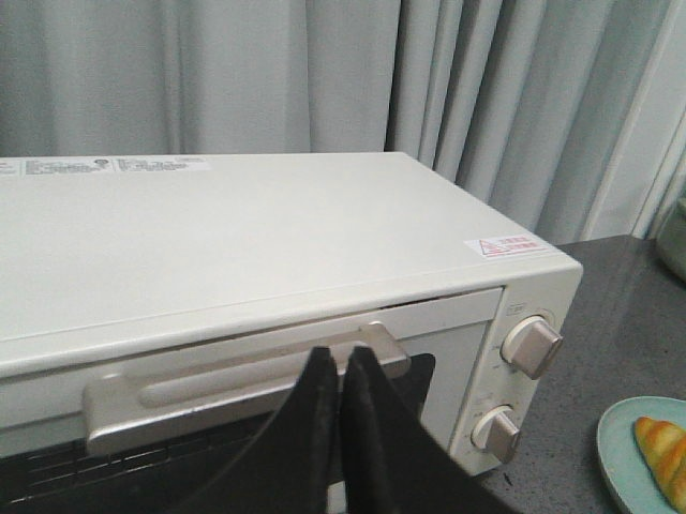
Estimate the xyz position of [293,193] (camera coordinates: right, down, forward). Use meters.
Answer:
(-0.034, -0.028, 0.350)

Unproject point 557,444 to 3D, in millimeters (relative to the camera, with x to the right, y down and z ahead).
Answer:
(183, 179, 456)

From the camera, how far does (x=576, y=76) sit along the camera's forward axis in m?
0.676

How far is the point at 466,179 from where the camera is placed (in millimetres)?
680

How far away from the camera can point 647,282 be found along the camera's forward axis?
2.465ft

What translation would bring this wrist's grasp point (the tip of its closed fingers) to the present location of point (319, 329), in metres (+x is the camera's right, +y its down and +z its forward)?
(-0.011, 0.010, 0.126)

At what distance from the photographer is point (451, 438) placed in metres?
0.355

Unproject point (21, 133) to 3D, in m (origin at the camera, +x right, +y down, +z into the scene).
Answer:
(-0.268, -0.085, 0.445)

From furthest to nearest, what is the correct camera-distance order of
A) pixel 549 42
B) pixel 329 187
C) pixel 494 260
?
pixel 549 42
pixel 329 187
pixel 494 260

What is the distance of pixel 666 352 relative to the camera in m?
0.605

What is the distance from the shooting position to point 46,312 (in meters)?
0.207

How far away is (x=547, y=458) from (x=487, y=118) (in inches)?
15.07

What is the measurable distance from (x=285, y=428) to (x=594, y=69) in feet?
2.467

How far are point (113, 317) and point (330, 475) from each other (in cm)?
16.8

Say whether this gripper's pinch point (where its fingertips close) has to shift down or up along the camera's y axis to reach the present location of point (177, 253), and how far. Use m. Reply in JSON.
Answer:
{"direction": "up", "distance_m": 0.024}

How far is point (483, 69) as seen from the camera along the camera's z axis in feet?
2.028

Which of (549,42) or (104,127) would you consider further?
(549,42)

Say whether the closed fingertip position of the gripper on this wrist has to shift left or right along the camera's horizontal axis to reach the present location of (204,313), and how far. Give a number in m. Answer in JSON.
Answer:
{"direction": "left", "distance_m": 0.058}

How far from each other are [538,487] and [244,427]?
27.3cm

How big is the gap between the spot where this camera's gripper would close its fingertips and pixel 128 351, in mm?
119

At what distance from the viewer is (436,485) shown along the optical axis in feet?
0.215

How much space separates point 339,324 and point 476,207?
0.173m

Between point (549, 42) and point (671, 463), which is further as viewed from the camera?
point (549, 42)

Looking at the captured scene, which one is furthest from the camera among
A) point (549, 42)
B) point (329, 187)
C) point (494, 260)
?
point (549, 42)

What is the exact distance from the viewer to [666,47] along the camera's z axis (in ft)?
2.381

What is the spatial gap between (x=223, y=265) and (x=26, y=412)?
0.322 ft
